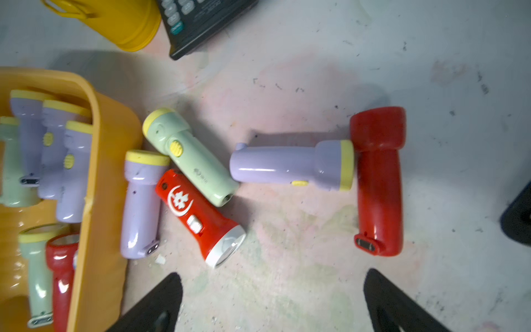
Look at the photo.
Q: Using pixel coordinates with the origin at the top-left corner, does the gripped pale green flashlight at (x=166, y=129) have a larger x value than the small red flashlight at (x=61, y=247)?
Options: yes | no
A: yes
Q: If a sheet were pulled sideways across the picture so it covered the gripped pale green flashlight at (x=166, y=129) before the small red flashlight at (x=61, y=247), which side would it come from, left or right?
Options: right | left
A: right
